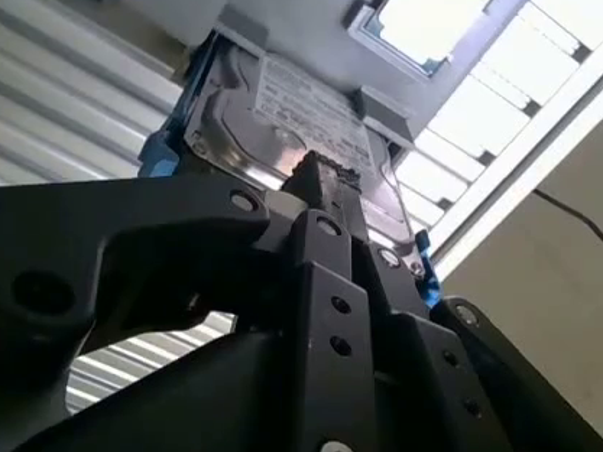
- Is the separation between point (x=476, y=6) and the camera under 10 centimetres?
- no
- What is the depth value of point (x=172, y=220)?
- 9.6 centimetres
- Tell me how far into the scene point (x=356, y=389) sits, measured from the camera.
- 7.9 centimetres
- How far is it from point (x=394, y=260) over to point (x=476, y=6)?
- 20.3 centimetres
